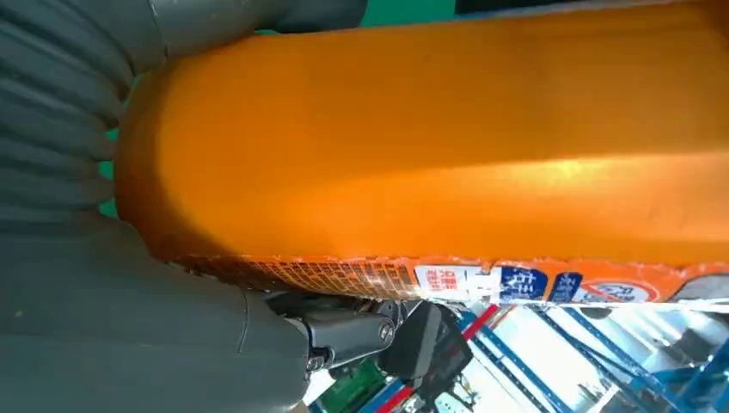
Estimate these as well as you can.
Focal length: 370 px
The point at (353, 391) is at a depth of 2243 mm.
